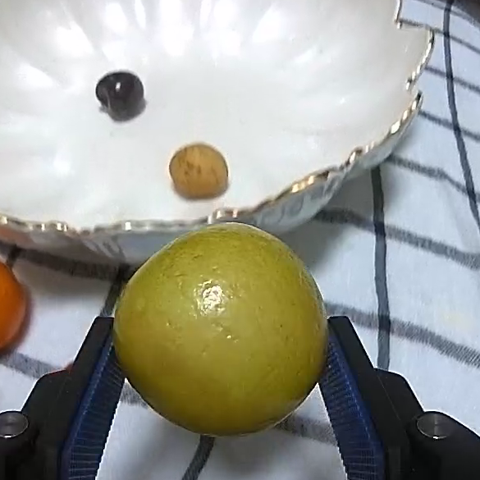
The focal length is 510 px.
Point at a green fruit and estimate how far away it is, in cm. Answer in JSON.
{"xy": [220, 324], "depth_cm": 9.2}
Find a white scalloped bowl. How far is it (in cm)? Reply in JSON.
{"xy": [261, 54], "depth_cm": 32.8}
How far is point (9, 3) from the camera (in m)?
0.309
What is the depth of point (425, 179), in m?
0.254
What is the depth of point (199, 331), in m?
0.092
